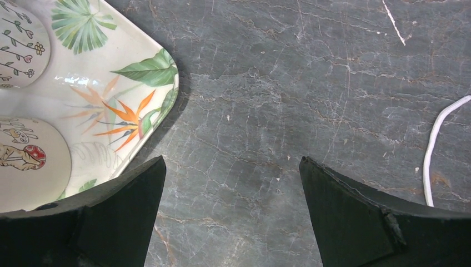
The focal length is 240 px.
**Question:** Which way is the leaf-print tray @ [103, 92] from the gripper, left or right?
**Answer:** The leaf-print tray @ [103, 92]? left.

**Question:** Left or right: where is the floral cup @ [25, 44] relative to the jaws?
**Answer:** Confirmed: left.

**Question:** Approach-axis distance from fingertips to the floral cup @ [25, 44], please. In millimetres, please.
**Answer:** 123 millimetres ahead.

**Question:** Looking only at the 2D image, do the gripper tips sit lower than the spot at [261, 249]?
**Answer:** No.

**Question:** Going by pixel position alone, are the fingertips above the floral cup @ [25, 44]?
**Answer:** No.

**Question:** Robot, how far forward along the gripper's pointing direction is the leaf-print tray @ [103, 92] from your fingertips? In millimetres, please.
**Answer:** About 112 millimetres, forward only.

